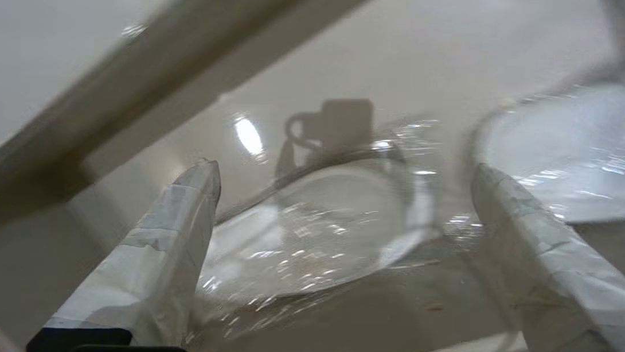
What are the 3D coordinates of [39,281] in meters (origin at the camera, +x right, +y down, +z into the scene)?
(-0.295, 0.113, 0.397)

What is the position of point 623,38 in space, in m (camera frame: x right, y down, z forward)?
(0.235, -0.104, 0.284)

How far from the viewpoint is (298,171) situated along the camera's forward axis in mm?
400

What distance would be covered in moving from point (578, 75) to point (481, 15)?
0.314 ft

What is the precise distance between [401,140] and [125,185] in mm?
332

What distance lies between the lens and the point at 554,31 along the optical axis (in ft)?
1.009

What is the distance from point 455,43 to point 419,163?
112 mm

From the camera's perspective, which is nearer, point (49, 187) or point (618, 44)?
point (618, 44)

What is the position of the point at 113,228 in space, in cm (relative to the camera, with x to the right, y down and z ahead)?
(-25.9, 6.9, 48.4)

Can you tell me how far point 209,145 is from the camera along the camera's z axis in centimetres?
41.4

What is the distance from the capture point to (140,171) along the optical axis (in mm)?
446

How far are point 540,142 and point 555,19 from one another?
101 mm

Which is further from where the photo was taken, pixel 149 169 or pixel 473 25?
pixel 149 169

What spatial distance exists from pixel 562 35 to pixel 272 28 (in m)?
0.247

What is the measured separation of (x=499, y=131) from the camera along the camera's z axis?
34.3 cm

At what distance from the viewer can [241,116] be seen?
0.395 m

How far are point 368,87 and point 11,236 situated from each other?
15.83 inches

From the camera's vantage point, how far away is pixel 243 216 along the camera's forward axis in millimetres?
413

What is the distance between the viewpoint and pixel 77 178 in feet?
1.535

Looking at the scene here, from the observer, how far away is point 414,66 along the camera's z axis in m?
0.341
